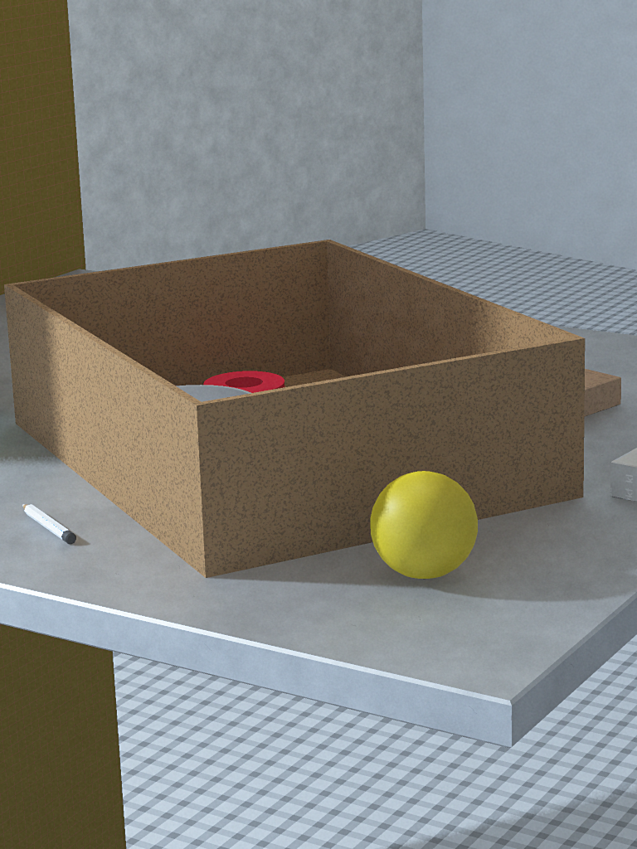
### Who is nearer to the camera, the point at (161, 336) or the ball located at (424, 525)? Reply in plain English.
The ball located at (424, 525) is nearer.

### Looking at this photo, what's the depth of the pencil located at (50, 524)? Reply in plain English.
About 139 cm from the camera.

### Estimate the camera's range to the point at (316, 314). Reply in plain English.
I'd estimate 174 cm.

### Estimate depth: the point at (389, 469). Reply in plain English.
I'd estimate 134 cm.

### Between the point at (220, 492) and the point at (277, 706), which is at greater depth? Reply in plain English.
The point at (277, 706), by depth.

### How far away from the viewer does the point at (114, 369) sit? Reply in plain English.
139 cm from the camera.

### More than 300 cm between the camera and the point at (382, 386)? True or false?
False.

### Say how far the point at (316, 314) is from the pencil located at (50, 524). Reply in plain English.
approx 43 cm

